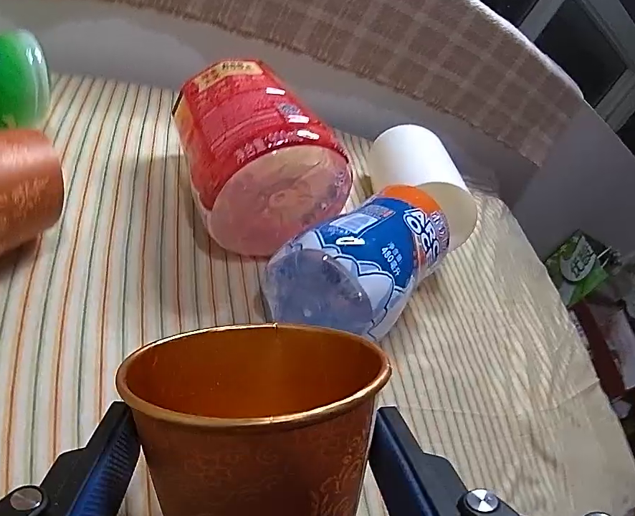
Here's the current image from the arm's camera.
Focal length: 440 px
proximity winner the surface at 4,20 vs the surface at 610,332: the surface at 4,20
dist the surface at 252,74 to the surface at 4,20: 22.4 centimetres
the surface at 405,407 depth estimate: 24.0 centimetres
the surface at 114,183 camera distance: 23.9 centimetres
